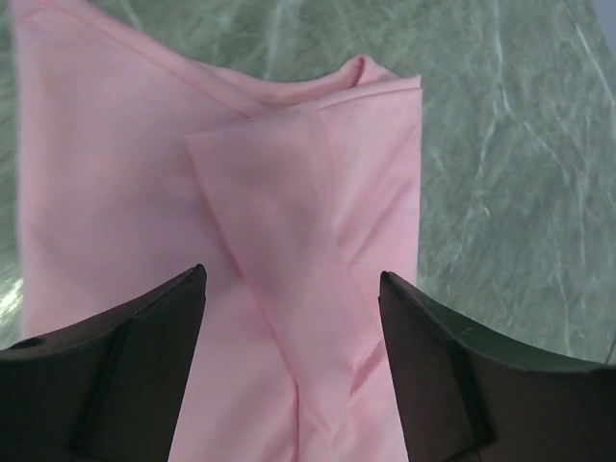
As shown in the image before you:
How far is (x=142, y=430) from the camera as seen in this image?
0.095m

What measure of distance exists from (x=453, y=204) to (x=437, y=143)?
4.6 cm

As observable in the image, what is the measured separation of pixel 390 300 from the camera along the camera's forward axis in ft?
0.437

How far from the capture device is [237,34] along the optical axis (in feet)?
0.637

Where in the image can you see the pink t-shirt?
(289, 192)

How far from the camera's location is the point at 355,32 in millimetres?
230

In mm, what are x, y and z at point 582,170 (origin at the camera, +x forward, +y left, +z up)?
(362, -269, 61)

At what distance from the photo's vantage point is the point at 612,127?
0.390 metres

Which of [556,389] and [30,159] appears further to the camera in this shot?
[30,159]

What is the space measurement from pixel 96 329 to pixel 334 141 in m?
0.160

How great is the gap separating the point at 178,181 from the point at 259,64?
0.077m

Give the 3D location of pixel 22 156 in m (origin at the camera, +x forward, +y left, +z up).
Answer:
(0.152, 0.116, 0.031)

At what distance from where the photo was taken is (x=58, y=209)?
0.158 m

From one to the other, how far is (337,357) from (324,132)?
129 millimetres

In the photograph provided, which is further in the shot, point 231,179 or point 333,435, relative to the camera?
point 333,435

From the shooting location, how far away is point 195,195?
0.608 feet

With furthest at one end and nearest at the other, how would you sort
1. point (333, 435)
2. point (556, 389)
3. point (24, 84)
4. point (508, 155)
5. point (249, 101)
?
point (508, 155) → point (333, 435) → point (249, 101) → point (24, 84) → point (556, 389)

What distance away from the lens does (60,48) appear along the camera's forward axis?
0.516 feet
